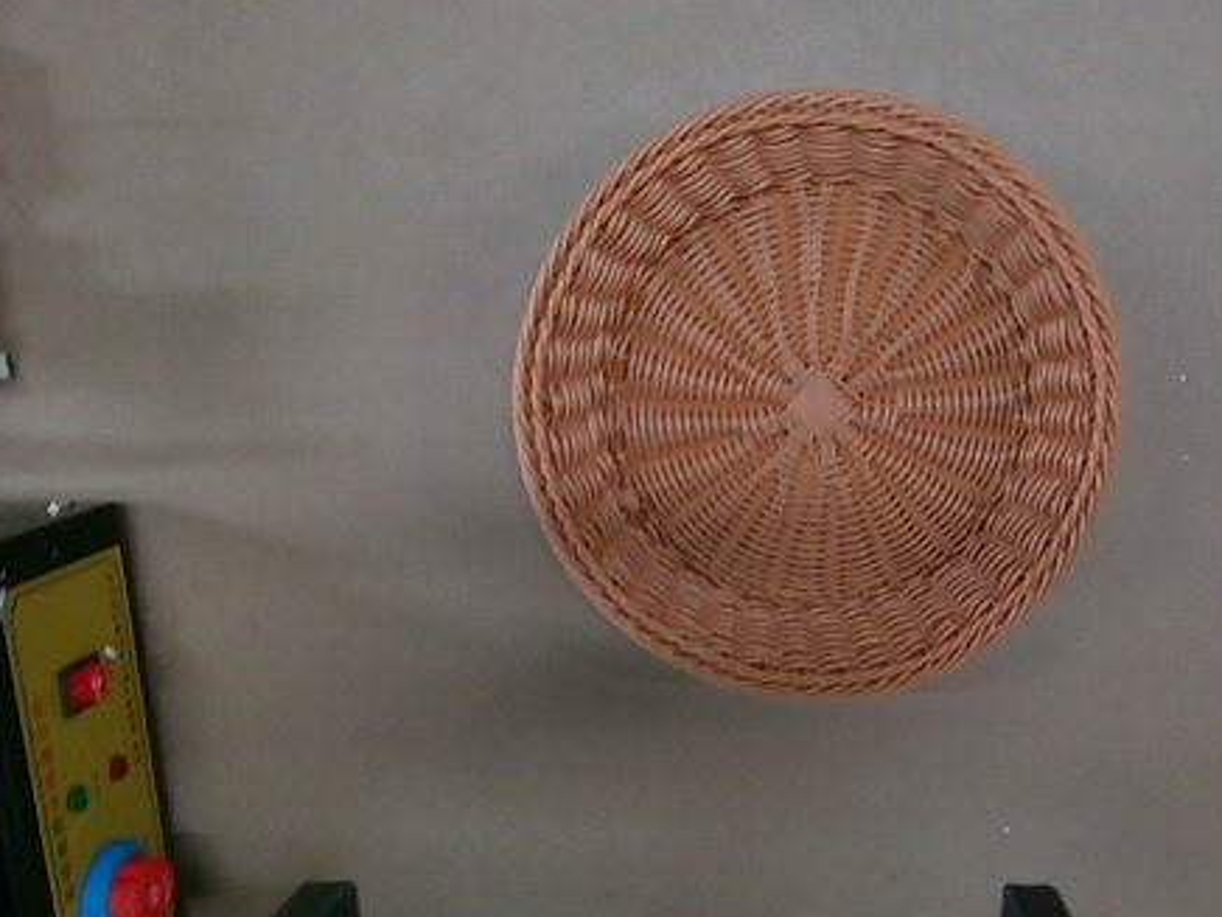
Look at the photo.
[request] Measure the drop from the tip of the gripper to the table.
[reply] About 43.6 centimeters.
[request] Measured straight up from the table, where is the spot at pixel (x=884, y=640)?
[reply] About 4.0 centimeters.
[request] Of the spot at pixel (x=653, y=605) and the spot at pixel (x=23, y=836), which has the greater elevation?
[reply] The spot at pixel (x=23, y=836).
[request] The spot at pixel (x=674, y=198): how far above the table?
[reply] About 3.4 centimeters.
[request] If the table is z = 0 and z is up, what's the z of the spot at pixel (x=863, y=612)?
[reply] About 2.4 centimeters.
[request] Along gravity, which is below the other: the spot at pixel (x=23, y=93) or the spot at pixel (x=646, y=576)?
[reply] The spot at pixel (x=23, y=93).
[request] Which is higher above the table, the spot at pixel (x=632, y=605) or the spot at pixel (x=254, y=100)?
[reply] The spot at pixel (x=632, y=605).
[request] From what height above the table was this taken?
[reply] About 58.1 centimeters.
